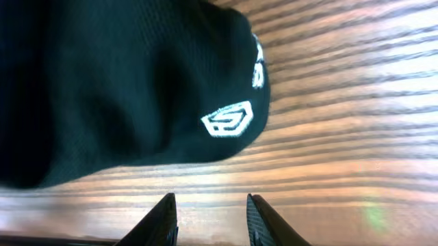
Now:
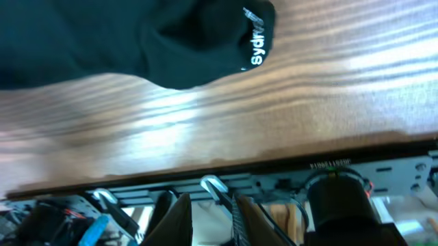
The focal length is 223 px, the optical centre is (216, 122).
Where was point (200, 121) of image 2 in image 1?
[198, 207]
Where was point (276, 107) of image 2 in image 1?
[318, 205]
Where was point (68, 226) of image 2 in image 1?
out of view
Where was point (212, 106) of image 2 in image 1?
[214, 194]
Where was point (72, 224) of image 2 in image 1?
out of view
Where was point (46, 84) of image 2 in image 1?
out of view
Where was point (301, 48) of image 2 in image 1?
[383, 136]
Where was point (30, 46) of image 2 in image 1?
out of view
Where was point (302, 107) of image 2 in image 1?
[364, 209]
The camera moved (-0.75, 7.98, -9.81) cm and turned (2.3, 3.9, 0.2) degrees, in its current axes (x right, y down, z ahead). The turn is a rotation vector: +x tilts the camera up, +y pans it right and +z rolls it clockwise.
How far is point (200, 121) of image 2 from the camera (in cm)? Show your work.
Match in image 1: (198, 207)
Lens distortion: small
Corrected for the turn = (198, 207) rotated by (-2.3, -3.9, -0.2) degrees = (183, 218)
Shift in y = 218 - 121 = 97 px
Pixels from centre = 218 - 122 = 96 px
Depth = (focal length * move down - pixels from centre * move ahead) / shift = (223 * 7.98 - 96 * (-9.81)) / 97 = (1779.54 - (-941.76)) / 97 = 2721.3 / 97 = 28.1 cm
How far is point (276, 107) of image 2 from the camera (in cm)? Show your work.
Match in image 1: (318, 205)
Lens distortion: small
Corrected for the turn = (318, 205) rotated by (-2.3, -3.9, -0.2) degrees = (302, 212)
Shift in y = 212 - 107 = 105 px
Pixels from centre = 212 - 122 = 90 px
Depth = (focal length * move down - pixels from centre * move ahead) / shift = (223 * 7.98 - 90 * (-9.81)) / 105 = (1779.54 - (-882.9)) / 105 = 2662.44 / 105 = 25.4 cm
